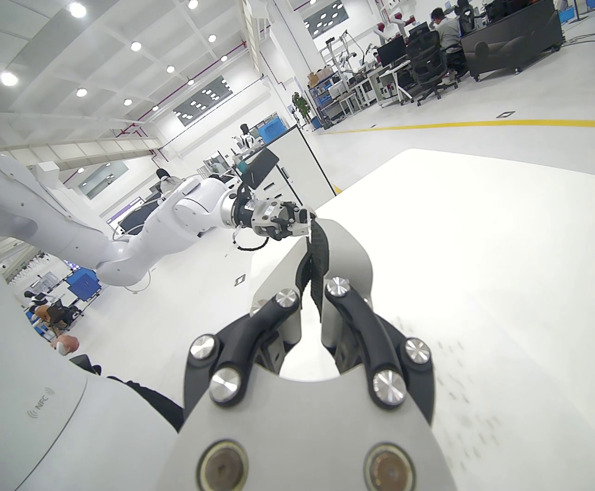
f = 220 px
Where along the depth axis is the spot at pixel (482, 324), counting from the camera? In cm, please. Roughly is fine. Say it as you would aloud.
twenty-two centimetres
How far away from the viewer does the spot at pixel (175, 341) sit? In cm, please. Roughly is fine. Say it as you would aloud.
two hundred fifteen centimetres
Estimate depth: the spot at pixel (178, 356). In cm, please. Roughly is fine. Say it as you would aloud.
one hundred ninety-two centimetres
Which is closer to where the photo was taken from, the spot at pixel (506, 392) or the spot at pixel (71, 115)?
the spot at pixel (506, 392)
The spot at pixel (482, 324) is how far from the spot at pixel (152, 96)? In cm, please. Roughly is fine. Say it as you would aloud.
seven hundred seventy centimetres
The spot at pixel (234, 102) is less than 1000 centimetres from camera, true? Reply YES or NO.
YES
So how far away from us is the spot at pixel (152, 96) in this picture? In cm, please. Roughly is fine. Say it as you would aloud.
five hundred fifty-seven centimetres
